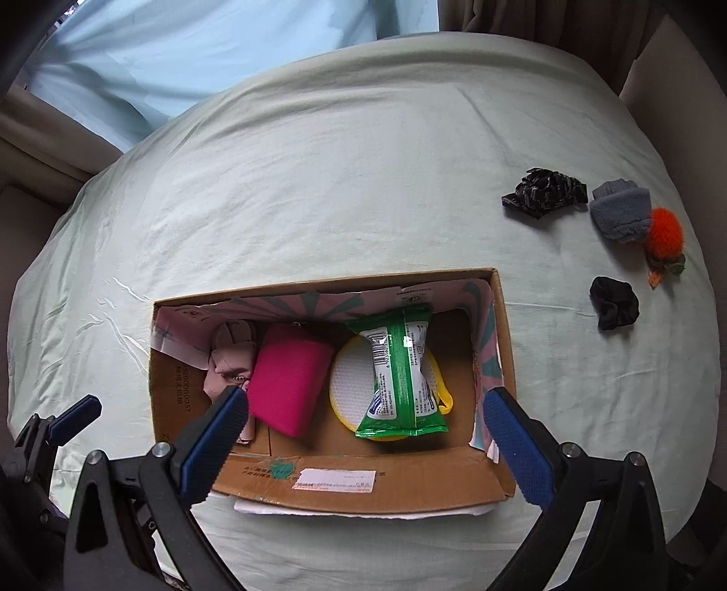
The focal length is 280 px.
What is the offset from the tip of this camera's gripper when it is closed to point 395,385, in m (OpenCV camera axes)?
(0.023, 0.020, 0.074)

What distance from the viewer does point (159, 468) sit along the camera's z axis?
0.186 feet

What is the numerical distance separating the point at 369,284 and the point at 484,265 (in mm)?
143

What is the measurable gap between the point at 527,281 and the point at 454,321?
0.305 ft

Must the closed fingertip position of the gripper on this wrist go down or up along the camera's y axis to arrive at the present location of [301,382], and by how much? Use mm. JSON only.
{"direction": "down", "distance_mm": 28}

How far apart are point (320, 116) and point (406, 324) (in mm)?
352

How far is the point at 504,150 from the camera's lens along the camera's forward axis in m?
0.283

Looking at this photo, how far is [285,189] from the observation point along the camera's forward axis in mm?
332

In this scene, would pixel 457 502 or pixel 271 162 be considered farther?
pixel 271 162

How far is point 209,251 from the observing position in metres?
0.336

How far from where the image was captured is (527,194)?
24.1cm

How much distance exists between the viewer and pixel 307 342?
24.6cm

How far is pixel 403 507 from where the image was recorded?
151mm

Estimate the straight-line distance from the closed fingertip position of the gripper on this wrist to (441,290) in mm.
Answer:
107

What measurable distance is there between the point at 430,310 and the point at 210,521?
39.2 cm

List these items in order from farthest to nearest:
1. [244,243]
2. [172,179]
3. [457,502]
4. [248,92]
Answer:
[172,179] > [248,92] > [244,243] > [457,502]

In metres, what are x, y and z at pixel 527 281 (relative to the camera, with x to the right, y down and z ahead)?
(0.170, -0.030, 0.253)

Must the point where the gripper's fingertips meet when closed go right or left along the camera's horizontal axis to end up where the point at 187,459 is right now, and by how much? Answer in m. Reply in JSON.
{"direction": "left", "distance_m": 0.055}

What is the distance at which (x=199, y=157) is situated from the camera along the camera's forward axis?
0.389 m

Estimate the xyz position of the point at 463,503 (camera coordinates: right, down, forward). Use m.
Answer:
(0.067, 0.128, 0.144)

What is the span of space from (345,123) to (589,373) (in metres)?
0.445

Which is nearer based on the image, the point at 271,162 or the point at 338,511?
the point at 338,511

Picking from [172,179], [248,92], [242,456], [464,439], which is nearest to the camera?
[464,439]

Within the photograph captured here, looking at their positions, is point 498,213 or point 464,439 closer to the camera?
point 464,439

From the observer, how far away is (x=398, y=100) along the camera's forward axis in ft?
1.087

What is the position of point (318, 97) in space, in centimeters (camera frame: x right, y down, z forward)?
(-7.3, -34.6, 35.2)

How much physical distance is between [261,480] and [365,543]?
0.142m
